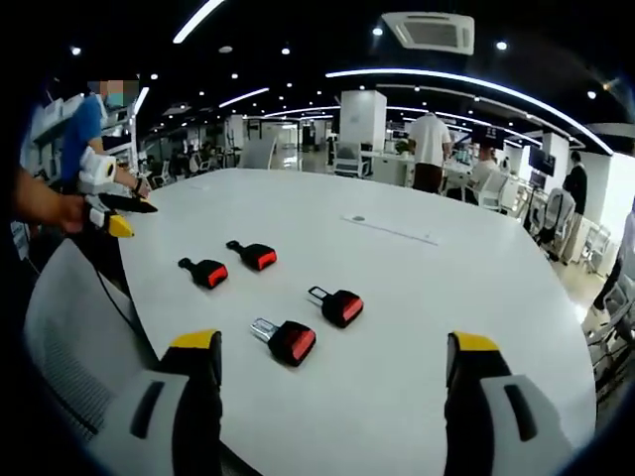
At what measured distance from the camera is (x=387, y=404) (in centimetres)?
17.8

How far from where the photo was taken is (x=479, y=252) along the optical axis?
0.478 m

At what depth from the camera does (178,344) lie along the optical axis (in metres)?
0.077

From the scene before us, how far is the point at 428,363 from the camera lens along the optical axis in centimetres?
22.1

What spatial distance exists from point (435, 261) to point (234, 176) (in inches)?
55.12

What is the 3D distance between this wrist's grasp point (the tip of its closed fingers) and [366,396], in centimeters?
13.7

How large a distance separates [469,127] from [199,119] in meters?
8.402

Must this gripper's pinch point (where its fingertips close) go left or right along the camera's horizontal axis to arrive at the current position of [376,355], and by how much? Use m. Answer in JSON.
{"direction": "right", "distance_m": 0.062}

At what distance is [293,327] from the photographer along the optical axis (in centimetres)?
24.4

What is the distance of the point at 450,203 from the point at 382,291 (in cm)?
77.3

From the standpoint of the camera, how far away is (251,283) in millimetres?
360

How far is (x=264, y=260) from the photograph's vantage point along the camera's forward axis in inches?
15.38

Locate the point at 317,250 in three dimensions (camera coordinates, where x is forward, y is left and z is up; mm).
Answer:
(470, 19, -17)

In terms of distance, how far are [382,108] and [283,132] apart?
3109 mm

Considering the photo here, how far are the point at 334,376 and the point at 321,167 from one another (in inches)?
212.54

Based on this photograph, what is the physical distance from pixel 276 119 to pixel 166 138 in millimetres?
3681

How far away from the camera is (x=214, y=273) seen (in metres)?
0.335

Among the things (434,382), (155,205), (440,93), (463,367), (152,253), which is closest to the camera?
(463,367)

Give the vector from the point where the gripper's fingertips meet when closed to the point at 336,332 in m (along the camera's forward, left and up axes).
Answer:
(0.149, -0.012, -0.064)

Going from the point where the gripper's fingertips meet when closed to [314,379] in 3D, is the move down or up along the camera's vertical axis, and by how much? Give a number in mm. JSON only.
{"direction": "down", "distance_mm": 100}

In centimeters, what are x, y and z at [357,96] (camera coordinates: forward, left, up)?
(435.5, -81.6, 371.5)

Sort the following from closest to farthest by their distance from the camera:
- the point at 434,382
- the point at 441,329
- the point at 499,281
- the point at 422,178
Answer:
the point at 434,382
the point at 441,329
the point at 499,281
the point at 422,178

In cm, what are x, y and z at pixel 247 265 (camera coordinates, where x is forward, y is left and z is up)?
(40.9, 16.0, -4.7)

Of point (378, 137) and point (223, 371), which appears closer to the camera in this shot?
point (223, 371)

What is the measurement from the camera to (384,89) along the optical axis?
14.668ft

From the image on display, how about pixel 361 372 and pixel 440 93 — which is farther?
pixel 440 93

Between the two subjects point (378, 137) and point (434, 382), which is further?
point (378, 137)
